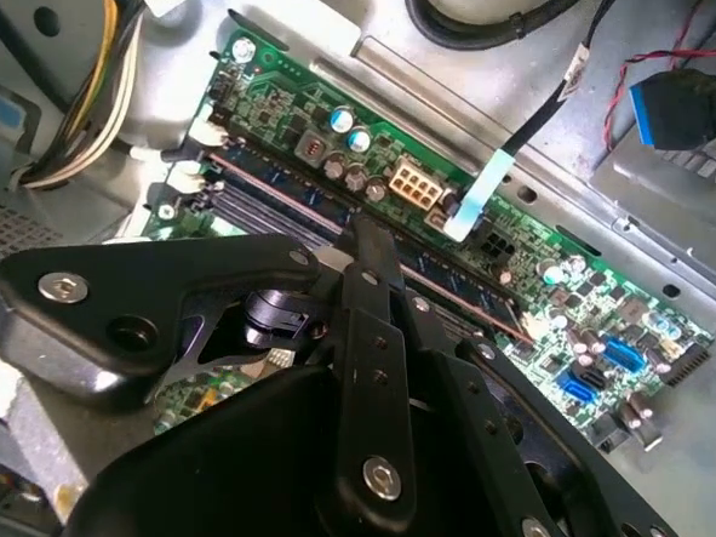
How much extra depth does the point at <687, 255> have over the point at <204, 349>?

41 mm, approximately.

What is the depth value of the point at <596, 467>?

The depth is 91 mm.

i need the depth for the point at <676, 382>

Looks like 226 mm.

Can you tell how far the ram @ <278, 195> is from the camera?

About 165 mm.

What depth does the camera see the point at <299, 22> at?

The camera is 173 mm from the point at <299, 22>.

